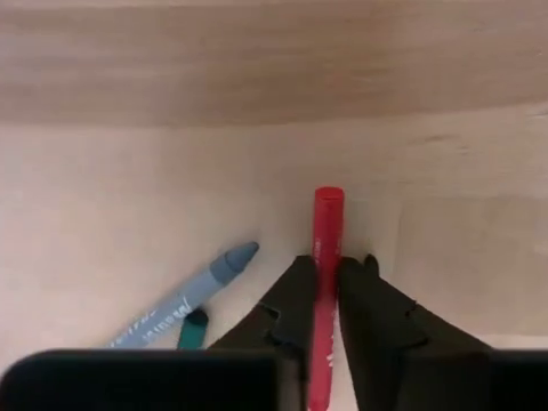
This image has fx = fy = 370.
For the spot at pixel 103,225 versus the spot at pixel 298,19, the deeper object is the spot at pixel 103,225.
From where the picture was taken, the spot at pixel 56,101 is about 9.9cm away.
Checking the spot at pixel 321,360 against the spot at pixel 445,95, the farther from the camera turns out to be the spot at pixel 321,360.
In this image, the depth of the spot at pixel 501,99 is roughly 8.4cm.
The spot at pixel 289,114 is at a depth of 9.2cm.
The 3D distance between the spot at pixel 56,101 and the spot at pixel 501,99 comes to 11.1cm.
Measured point to point, the spot at pixel 445,95 and the spot at pixel 298,19 are 3.9cm apart.
